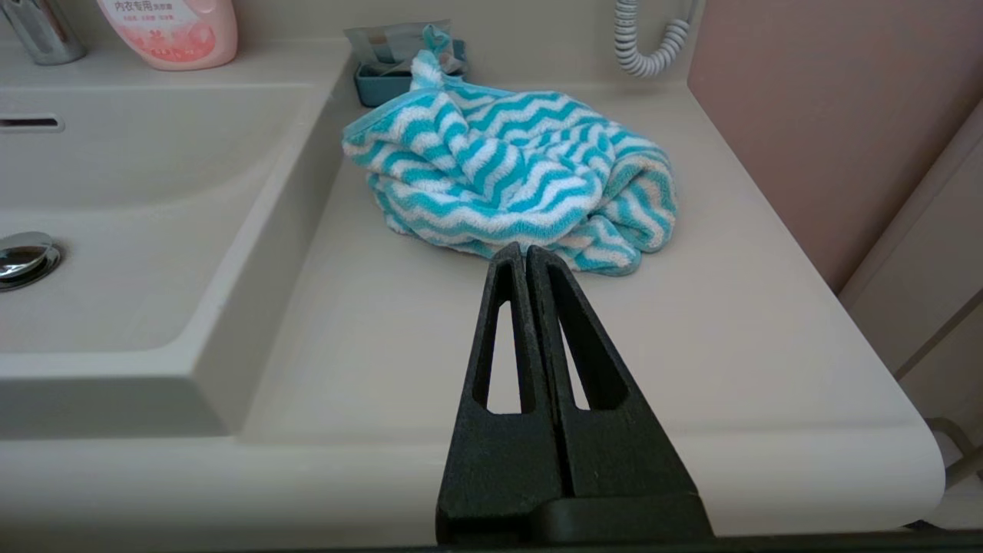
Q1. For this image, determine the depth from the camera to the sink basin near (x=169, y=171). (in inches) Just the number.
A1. 18.7

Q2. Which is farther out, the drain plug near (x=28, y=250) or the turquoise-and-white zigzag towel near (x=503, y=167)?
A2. drain plug

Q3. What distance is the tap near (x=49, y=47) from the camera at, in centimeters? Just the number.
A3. 46.8

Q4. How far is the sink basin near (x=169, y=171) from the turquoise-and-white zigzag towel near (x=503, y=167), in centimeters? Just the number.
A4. 36.4

